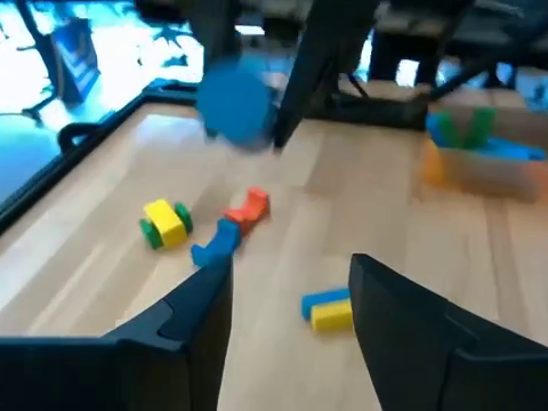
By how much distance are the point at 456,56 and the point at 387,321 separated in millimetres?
909

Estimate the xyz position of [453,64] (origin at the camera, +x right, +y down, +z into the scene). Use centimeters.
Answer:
(39.3, -31.1, 84.3)

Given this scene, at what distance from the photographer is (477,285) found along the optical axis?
414 mm

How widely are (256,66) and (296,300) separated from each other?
30.6cm

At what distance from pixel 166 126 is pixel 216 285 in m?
0.659

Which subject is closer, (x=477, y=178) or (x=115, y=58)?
(x=477, y=178)

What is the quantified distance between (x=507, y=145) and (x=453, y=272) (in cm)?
23.0

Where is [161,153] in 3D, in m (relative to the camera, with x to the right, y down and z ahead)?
(-0.193, -0.089, 0.620)

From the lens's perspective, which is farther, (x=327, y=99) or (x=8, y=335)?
(x=327, y=99)

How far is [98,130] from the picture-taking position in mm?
652

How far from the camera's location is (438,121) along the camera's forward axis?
50.5 cm

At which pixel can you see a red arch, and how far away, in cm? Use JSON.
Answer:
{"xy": [249, 206], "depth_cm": 49.0}

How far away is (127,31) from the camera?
130.16 inches

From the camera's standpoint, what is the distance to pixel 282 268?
43.6cm

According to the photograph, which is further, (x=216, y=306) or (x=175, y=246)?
(x=175, y=246)

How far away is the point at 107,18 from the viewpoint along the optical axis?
316.3 cm

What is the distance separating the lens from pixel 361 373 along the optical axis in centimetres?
34.5

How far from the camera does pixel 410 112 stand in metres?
0.622
